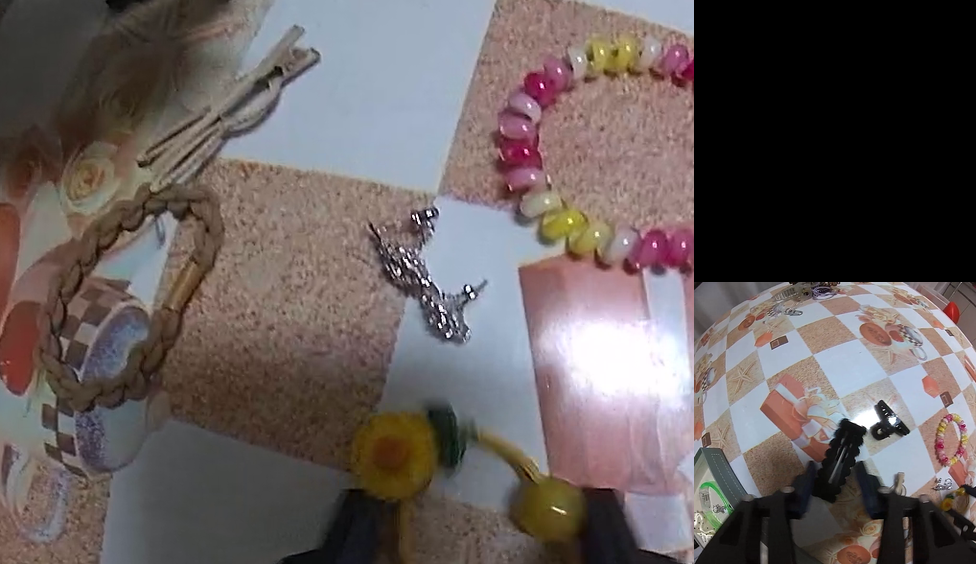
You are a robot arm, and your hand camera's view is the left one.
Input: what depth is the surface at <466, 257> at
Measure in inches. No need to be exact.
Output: 5 inches
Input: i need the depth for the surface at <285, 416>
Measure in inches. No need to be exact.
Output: 5 inches
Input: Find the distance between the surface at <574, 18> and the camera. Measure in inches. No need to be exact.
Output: 5 inches
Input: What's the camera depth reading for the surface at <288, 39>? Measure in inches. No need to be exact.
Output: 6 inches
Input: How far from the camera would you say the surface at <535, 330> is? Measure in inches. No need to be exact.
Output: 5 inches
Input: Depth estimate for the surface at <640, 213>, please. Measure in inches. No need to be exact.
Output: 5 inches
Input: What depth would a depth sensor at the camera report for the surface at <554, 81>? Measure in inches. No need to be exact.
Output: 5 inches
